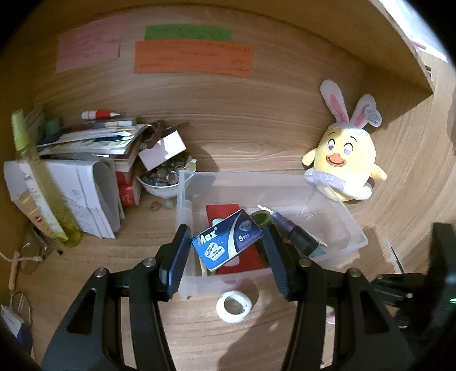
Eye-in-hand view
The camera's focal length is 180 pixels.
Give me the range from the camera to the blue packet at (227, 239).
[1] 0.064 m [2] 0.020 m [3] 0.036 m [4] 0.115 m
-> 4
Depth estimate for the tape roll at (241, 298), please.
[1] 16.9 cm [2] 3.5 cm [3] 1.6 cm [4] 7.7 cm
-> 1
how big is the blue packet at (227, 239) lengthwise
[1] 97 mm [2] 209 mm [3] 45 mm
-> 3
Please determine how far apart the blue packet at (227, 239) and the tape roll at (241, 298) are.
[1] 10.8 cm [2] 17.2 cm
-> 1
